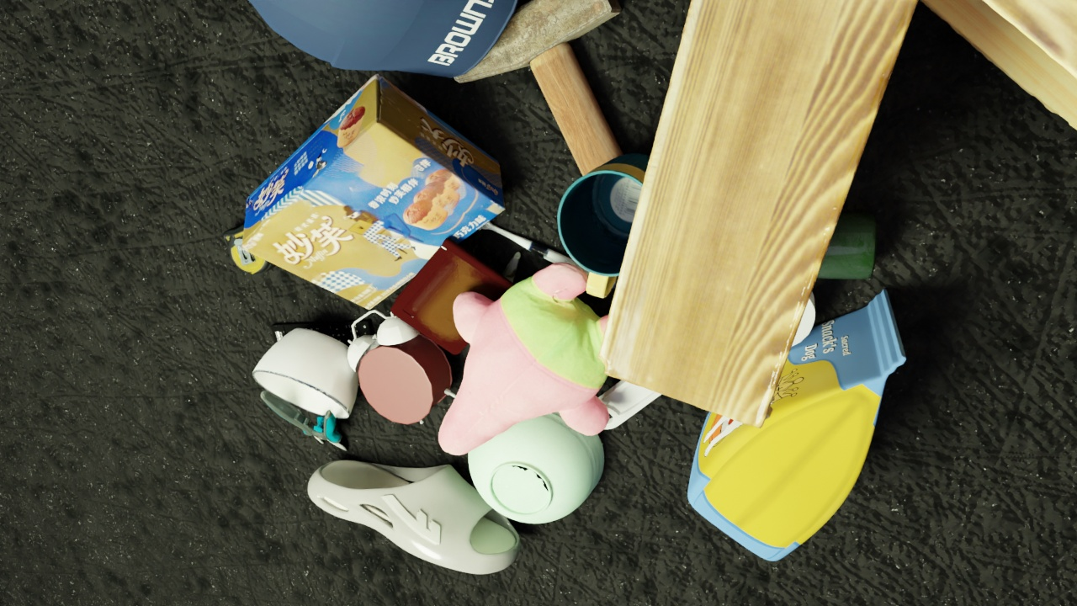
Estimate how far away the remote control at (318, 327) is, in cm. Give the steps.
Opposite edges: (270, 327), (373, 331)
True span across the line of sight ≈ 12.1 cm
Span in the image = √((373 − 270)² + (331 − 327)²) = 103 px
Focal length ≈ 770 px
Depth = focal length × true span ÷ span in the image = 770 × 12.1 ÷ 103 = 90.5 cm
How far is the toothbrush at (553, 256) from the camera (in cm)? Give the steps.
Opposite edges: (481, 228), (614, 285)
True span across the line of sight ≈ 14.4 cm
Span in the image = √((614 − 481)² + (285 − 228)²) = 145 px
Depth = focal length × true span ÷ span in the image = 770 × 14.4 ÷ 145 = 76.5 cm
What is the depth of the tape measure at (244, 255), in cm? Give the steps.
Opposite edges: (227, 230), (258, 272)
True span across the line of sight ≈ 6.0 cm
Span in the image = √((258 − 227)² + (272 − 230)²) = 52 px
Depth = focal length × true span ÷ span in the image = 770 × 6.0 ÷ 52 = 88.8 cm
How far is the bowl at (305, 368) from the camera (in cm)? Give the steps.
Opposite edges: (259, 360), (353, 407)
True span across the line of sight ≈ 11.8 cm
Span in the image = √((353 − 259)² + (407 − 360)²) = 105 px
Depth = focal length × true span ÷ span in the image = 770 × 11.8 ÷ 105 = 86.5 cm
